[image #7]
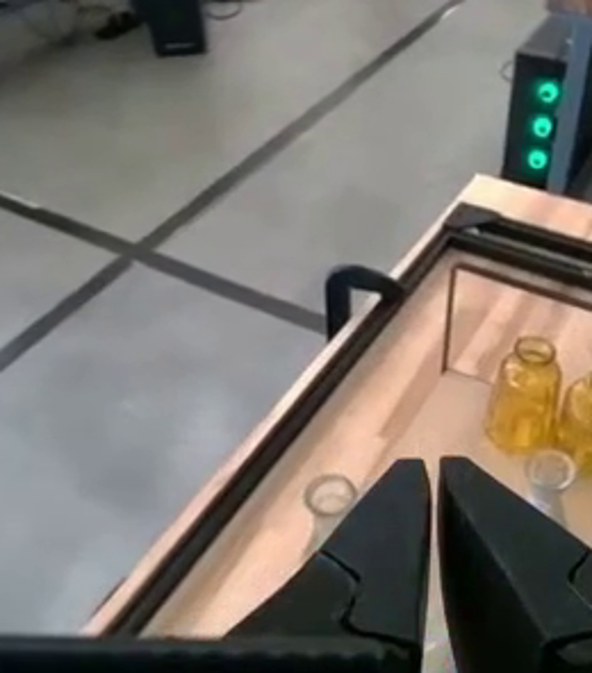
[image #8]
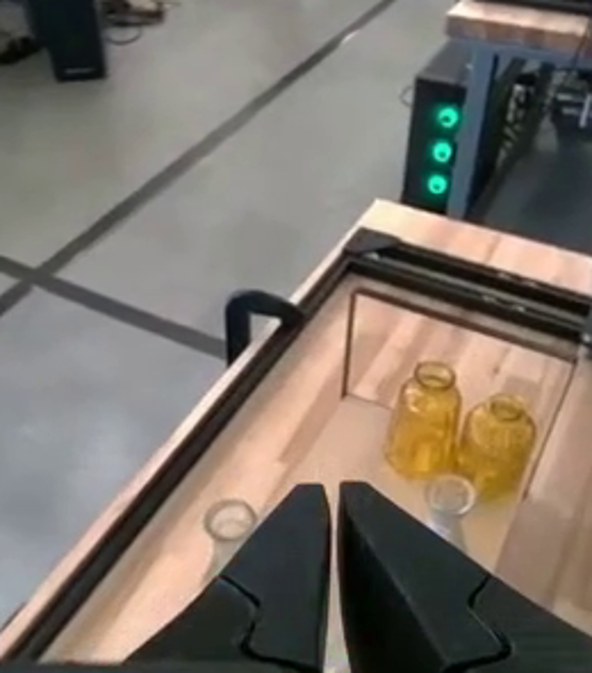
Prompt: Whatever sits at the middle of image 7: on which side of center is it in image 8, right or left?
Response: left

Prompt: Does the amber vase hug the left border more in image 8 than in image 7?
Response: yes

